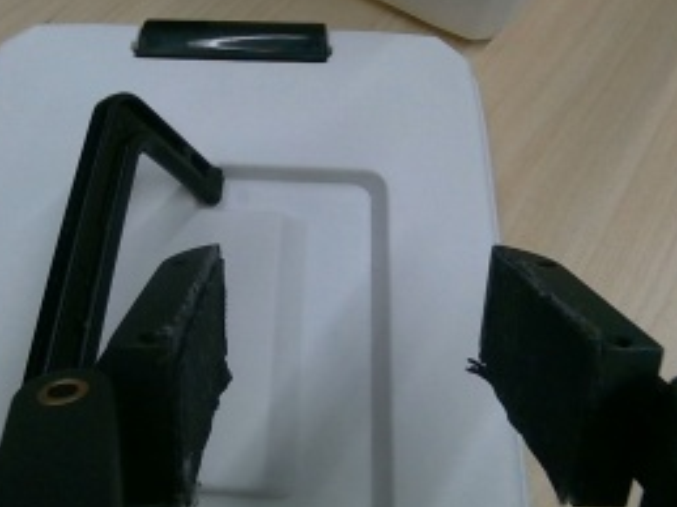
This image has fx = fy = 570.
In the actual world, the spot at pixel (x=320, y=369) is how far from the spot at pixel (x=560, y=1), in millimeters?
203
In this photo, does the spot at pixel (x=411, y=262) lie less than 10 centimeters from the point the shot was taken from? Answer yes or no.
No
